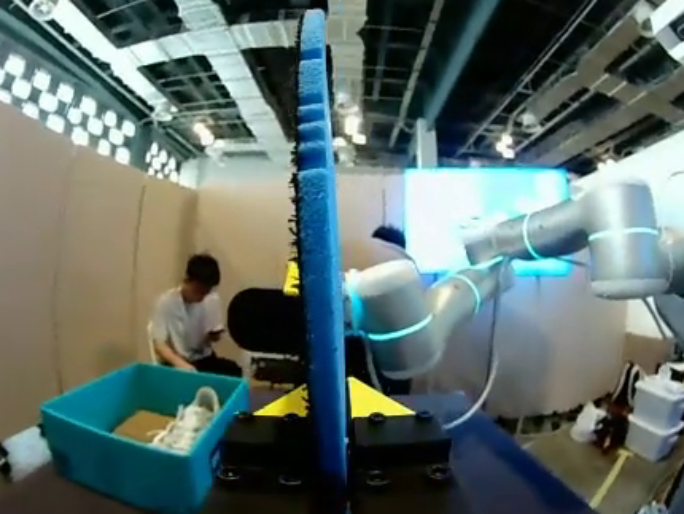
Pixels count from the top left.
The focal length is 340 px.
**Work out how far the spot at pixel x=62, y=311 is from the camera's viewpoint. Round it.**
Looks like 1.53 m.

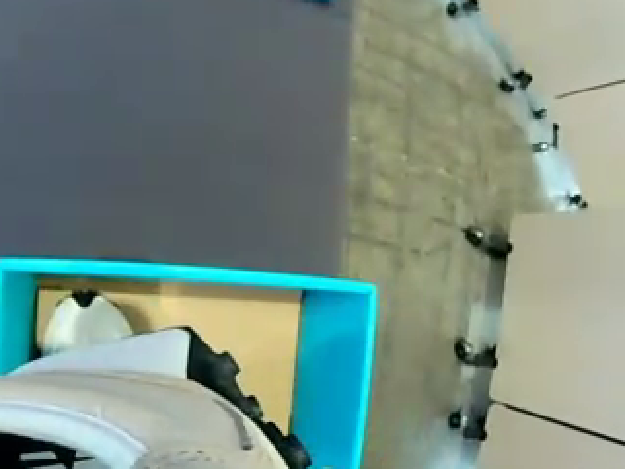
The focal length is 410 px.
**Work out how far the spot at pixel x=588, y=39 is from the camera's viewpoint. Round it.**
Looks like 1.55 m.

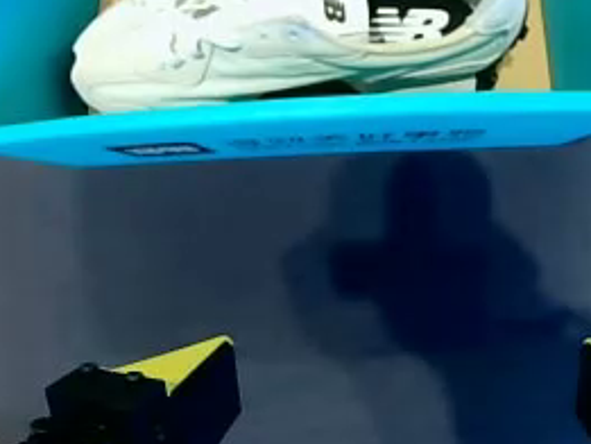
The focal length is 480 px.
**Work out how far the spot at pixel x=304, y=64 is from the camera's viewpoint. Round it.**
Looks like 0.23 m.

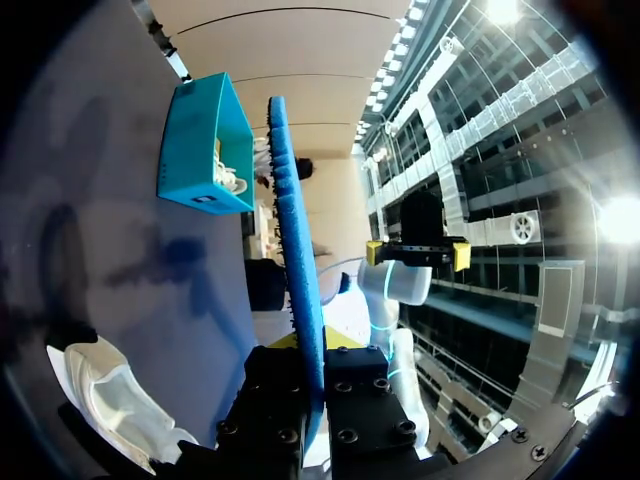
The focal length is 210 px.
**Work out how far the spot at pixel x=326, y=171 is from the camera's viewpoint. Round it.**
Looks like 2.68 m.

